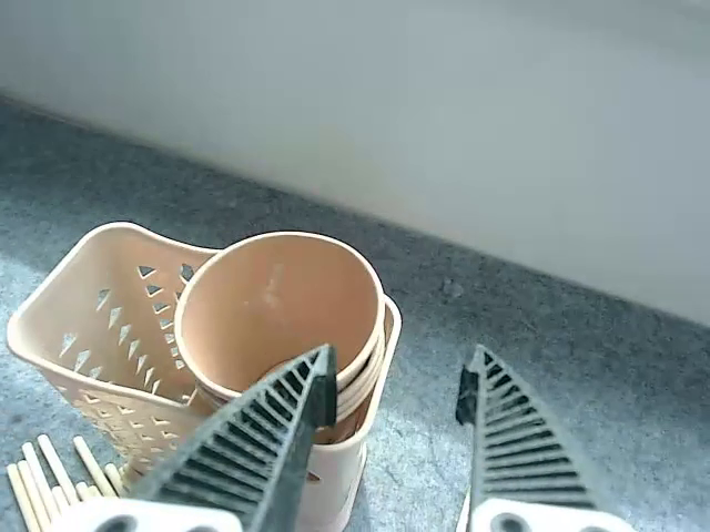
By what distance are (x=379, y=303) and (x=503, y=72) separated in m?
0.228

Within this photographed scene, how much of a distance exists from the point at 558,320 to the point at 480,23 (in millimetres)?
238

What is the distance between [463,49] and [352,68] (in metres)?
0.086

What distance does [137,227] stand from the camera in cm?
23.4

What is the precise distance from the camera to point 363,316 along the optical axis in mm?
196

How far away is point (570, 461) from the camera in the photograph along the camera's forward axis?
87mm

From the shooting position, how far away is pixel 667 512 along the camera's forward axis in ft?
1.061

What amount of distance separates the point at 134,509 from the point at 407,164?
14.70 inches

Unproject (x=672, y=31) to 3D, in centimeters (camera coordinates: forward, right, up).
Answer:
(27.7, 16.9, 13.1)

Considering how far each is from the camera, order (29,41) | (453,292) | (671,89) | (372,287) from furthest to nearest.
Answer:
1. (29,41)
2. (453,292)
3. (671,89)
4. (372,287)

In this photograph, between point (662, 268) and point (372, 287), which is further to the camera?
point (662, 268)

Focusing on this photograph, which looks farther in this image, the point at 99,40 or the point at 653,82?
the point at 99,40

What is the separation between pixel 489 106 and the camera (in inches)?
14.03

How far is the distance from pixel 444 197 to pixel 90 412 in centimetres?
30.6

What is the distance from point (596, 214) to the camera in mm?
388

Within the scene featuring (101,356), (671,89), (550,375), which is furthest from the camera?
(550,375)

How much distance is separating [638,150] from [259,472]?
0.342 metres

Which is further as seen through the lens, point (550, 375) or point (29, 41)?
point (29, 41)

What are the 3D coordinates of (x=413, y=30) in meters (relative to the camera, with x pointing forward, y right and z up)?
(0.335, 0.030, 0.158)

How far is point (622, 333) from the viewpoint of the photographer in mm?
413

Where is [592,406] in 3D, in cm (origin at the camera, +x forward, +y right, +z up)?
(36.8, 16.5, -10.3)

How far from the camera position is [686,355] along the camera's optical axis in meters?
0.403

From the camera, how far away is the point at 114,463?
0.316 metres
